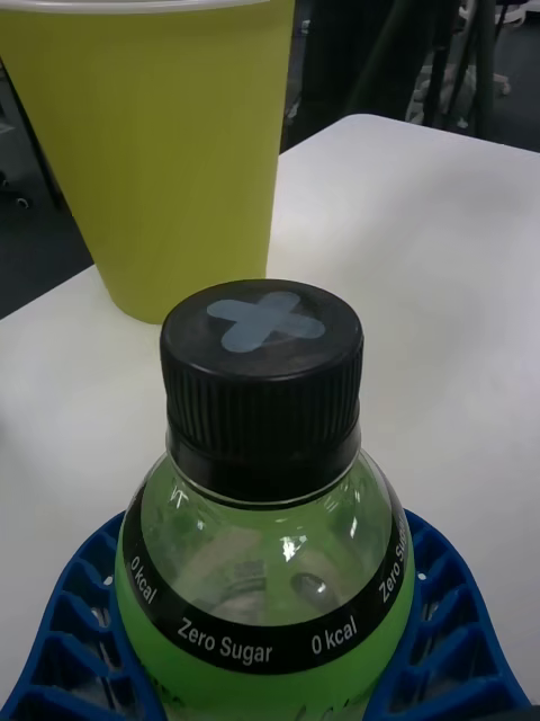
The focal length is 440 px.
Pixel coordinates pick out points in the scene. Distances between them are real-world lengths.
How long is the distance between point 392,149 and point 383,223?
22.6 centimetres

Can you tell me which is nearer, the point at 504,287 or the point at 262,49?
the point at 262,49

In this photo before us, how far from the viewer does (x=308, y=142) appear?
2.235 ft

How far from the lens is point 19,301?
1.604 m

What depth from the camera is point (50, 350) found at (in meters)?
0.373

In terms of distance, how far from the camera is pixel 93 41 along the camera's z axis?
0.219 m

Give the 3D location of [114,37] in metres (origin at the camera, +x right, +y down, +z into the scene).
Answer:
(-0.077, -0.162, 0.218)

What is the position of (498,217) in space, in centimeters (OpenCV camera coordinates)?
(27.8, -17.4, 52.8)

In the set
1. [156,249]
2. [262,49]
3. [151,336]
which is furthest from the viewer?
[151,336]

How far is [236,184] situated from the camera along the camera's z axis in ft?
1.021

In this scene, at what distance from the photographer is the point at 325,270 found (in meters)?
0.453

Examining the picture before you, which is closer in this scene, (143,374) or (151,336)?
(143,374)

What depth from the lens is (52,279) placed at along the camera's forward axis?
1691mm

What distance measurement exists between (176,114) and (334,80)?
2.236m

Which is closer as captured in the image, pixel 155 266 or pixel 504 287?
pixel 155 266

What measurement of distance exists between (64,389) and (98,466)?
3.19 inches

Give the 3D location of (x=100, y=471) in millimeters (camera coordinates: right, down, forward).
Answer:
(-112, 73, 295)

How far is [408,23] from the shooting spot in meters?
1.101

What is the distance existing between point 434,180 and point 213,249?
1.323ft

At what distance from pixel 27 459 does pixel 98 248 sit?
16.7 centimetres

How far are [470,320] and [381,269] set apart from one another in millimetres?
104

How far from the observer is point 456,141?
693mm

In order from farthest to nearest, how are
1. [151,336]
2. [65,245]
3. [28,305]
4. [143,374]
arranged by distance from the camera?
[65,245] > [28,305] > [151,336] > [143,374]
